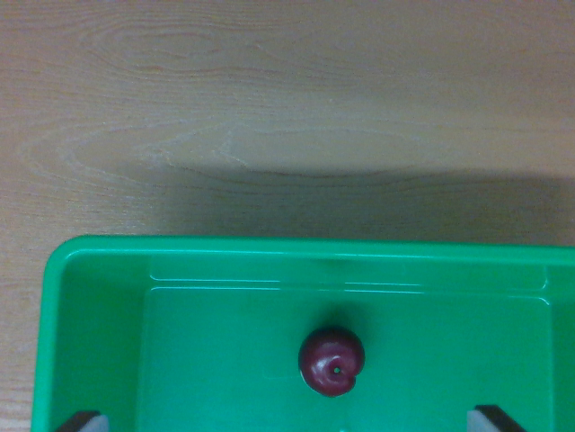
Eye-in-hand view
Give an estimate of the distance between the light wood-grain table seen at 269,108 and pixel 492,374. Answer in a sentence.
In the real scene, the light wood-grain table seen at 269,108 and pixel 492,374 are separated by 11.6 inches, point to point.
Please tell me the depth of the light wood-grain table seen at 269,108 as seen from the camera. Answer in a sentence.
In this image, the depth of the light wood-grain table seen at 269,108 is roughly 19.2 inches.
please estimate depth for pixel 95,244
Answer in a sentence.
Pixel 95,244 lies at roughly 13.5 inches from the camera.
Can you tell me whether the green plastic bin seen at 99,297 or pixel 157,161 is closer to the camera? Answer in a sentence.
When the green plastic bin seen at 99,297 and pixel 157,161 are compared by distance to the camera, the closer is the green plastic bin seen at 99,297.
How far is pixel 235,190 to the green plastic bin seen at 99,297? Answer in a sentence.
The real-world distance between pixel 235,190 and the green plastic bin seen at 99,297 is approximately 5.9 inches.
What is the true 3D distance from pixel 157,161 to pixel 133,373? Answer in a sentence.
Between pixel 157,161 and pixel 133,373, the distance is 7.0 inches.
